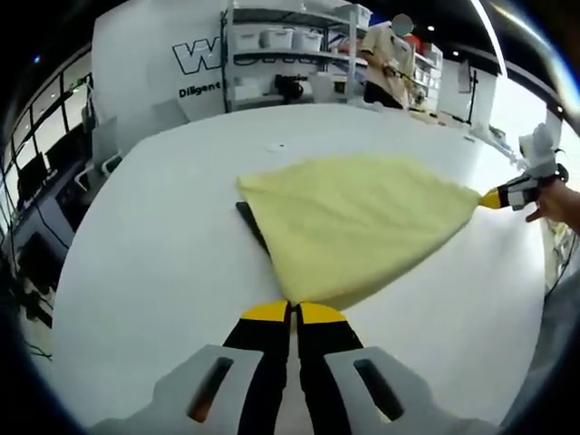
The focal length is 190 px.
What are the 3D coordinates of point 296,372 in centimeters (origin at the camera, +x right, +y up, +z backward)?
(0.2, -10.4, -9.7)

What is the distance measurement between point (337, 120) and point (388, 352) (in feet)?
2.215

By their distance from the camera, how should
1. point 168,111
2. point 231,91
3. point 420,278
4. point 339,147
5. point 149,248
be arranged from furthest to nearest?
point 231,91
point 168,111
point 339,147
point 149,248
point 420,278

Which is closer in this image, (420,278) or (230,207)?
(420,278)

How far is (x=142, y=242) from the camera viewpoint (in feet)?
0.605

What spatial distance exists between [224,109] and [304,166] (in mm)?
2397

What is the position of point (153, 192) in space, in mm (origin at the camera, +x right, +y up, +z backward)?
(-248, 42, -270)

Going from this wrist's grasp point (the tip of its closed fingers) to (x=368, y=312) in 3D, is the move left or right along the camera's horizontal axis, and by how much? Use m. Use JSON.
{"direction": "right", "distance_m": 0.061}

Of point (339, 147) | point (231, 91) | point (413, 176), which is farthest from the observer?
point (231, 91)

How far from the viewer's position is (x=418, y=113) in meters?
0.983

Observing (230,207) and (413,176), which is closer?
(230,207)

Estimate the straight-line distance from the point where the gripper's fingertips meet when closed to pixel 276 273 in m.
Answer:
0.028

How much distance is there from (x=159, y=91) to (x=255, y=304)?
2604 millimetres

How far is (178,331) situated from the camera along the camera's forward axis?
0.374 ft

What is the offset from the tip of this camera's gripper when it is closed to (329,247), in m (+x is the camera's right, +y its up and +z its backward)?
(0.034, 0.023, -0.043)

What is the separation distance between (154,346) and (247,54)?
8.329 ft

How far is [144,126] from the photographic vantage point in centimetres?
159.2

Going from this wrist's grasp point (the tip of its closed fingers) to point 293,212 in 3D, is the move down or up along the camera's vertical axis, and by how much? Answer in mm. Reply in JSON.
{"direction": "up", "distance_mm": 55}

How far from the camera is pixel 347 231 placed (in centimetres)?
18.5

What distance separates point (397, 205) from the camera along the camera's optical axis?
222mm

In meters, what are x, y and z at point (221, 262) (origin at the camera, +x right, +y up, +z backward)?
(-0.069, -0.044, -0.170)

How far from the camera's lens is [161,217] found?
221 mm

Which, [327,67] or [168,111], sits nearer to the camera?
[168,111]

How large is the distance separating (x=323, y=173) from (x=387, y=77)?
136.0 centimetres

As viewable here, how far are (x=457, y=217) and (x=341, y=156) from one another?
234 millimetres

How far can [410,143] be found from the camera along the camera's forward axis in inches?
18.04

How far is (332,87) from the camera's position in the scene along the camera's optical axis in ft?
5.549
